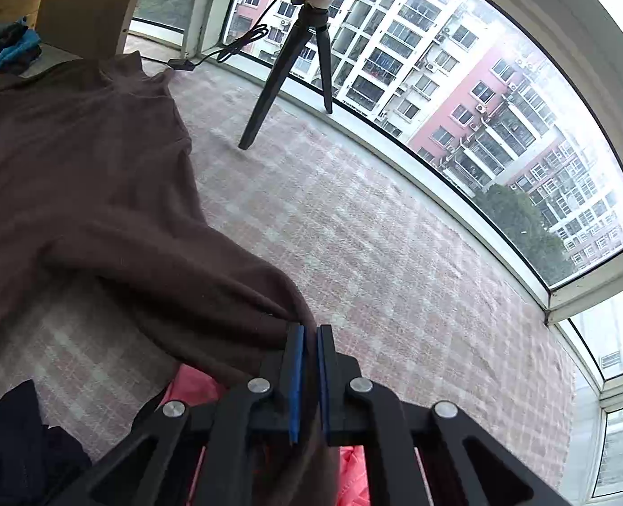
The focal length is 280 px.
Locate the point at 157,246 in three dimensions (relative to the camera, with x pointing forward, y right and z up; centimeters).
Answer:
(14.9, -9.3, 0.5)

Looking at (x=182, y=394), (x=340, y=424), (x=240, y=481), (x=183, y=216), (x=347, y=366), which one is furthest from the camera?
(x=183, y=216)

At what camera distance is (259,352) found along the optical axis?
0.140m

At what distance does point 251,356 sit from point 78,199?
17.4 centimetres

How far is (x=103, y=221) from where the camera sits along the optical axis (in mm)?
150

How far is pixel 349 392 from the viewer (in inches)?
2.77

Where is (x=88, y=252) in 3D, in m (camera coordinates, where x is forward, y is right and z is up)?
(0.135, -0.143, 0.001)

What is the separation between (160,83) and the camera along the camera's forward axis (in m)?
0.268

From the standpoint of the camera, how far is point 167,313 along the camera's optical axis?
0.146 m

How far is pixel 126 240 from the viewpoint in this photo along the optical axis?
0.475 ft

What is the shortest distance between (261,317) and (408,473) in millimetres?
115

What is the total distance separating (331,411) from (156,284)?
0.122 meters

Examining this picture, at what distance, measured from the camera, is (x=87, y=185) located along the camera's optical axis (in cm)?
16.1

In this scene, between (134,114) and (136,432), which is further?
(134,114)

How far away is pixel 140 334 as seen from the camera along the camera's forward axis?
0.143m

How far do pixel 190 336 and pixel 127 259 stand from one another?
6.0cm

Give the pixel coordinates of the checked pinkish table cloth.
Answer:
(354, 237)

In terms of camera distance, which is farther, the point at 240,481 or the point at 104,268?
the point at 104,268
